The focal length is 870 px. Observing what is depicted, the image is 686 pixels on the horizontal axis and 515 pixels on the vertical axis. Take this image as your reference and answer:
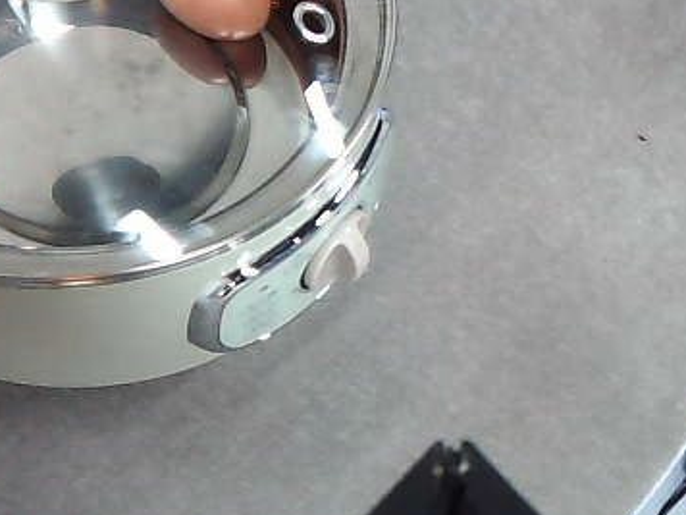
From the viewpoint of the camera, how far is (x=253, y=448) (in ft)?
1.351

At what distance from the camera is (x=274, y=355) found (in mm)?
430

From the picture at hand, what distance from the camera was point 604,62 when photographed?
1.722 feet

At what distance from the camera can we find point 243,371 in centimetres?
42.5

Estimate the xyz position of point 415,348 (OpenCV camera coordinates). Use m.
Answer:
(0.036, 0.046, 0.440)

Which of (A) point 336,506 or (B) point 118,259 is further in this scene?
(A) point 336,506

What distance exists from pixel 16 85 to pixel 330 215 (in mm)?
185

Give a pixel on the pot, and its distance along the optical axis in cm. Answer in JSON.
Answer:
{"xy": [54, 315], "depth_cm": 31.0}

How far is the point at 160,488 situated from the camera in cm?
40.1

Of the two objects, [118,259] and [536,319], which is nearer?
[118,259]

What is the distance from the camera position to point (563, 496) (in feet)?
1.374

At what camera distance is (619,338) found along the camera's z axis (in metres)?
0.455

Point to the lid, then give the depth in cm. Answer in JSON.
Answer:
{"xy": [112, 45], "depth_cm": 44.0}

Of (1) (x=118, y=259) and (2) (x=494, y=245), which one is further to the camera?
(2) (x=494, y=245)

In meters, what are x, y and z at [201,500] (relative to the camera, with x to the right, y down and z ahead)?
(-0.063, 0.109, 0.400)

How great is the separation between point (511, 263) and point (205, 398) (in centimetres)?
17.3

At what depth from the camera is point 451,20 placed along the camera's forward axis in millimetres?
523

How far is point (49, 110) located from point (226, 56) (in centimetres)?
8.4

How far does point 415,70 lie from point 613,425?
228 millimetres
